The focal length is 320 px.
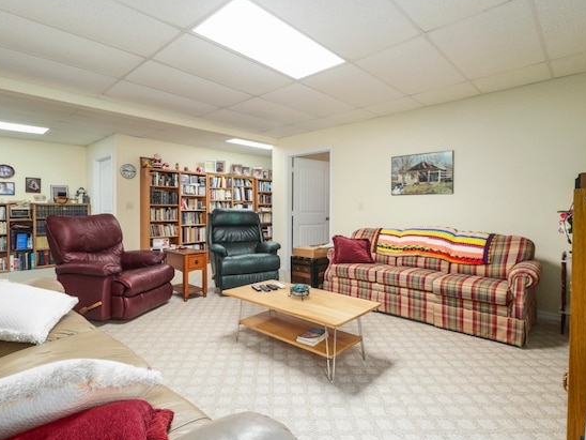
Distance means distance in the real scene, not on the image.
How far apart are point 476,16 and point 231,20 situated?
162cm

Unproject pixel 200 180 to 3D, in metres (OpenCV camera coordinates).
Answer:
(-1.82, -0.77, 6.12)

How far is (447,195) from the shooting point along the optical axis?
382 cm

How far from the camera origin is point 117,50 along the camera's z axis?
2.46m

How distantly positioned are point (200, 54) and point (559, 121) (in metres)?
3.40

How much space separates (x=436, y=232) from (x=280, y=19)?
8.81 ft

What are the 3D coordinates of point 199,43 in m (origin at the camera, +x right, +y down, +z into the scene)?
(-0.71, -1.34, 2.37)

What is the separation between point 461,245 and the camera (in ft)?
11.0

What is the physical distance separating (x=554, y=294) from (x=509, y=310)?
40.7 inches

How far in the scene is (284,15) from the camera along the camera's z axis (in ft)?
6.81

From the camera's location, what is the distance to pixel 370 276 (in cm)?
344

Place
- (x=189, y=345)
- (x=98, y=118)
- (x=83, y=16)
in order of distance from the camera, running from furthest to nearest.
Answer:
1. (x=98, y=118)
2. (x=189, y=345)
3. (x=83, y=16)

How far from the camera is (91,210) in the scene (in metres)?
6.00

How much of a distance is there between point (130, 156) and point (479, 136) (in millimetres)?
5101

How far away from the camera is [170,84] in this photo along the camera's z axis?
10.3ft

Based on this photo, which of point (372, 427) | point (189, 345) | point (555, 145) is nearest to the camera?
point (372, 427)

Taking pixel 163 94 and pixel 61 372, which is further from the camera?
pixel 163 94

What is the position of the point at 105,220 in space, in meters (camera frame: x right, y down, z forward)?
(-2.11, 0.00, 3.48)

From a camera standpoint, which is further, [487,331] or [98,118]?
[98,118]

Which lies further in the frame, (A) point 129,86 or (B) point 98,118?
(B) point 98,118

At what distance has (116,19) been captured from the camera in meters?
2.06

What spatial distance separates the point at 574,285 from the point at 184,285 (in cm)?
353

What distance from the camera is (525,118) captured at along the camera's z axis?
3302 mm
